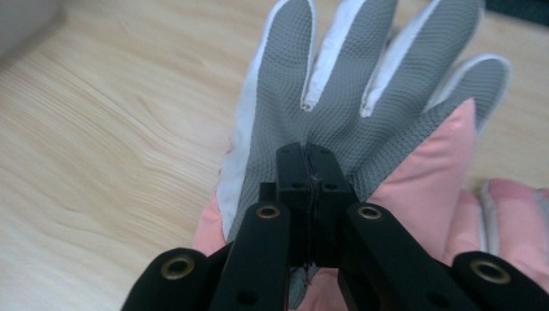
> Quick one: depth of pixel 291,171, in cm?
about 8.8 centimetres
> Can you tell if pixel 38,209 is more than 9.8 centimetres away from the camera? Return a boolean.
true
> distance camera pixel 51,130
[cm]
about 22.3 centimetres
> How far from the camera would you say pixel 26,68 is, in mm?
about 255 millimetres
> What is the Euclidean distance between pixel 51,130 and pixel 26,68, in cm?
about 8.4 centimetres
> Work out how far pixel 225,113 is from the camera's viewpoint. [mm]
about 228 millimetres
